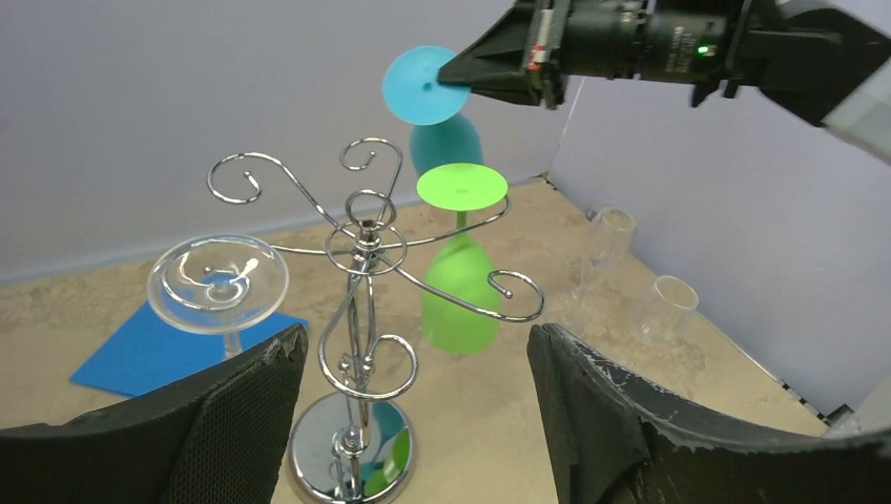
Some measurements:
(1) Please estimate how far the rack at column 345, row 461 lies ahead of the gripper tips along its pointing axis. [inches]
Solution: 3.4 inches more.
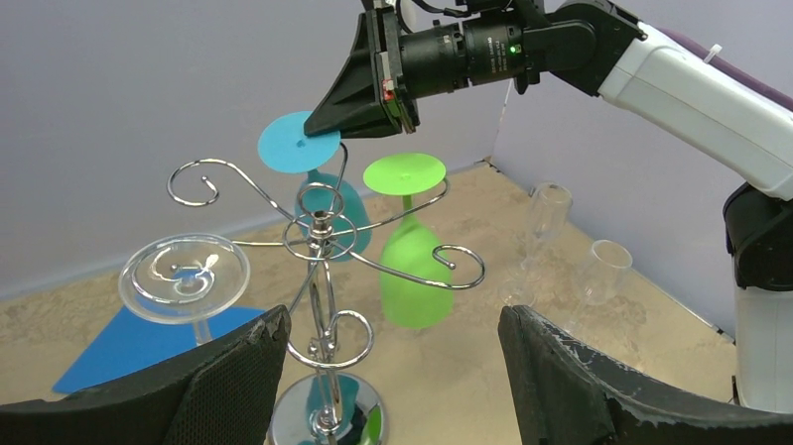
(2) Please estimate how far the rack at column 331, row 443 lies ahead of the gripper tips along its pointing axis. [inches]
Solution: 3.2 inches more.
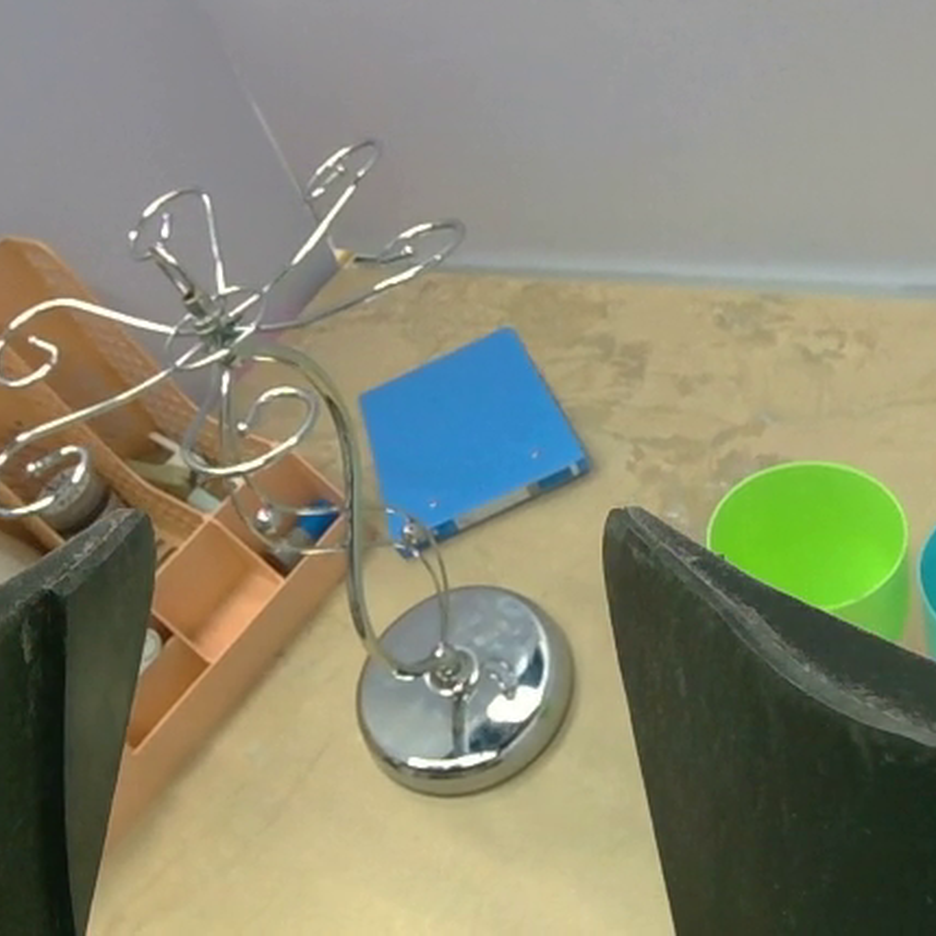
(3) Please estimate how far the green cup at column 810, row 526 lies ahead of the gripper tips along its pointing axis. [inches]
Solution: 6.3 inches more.
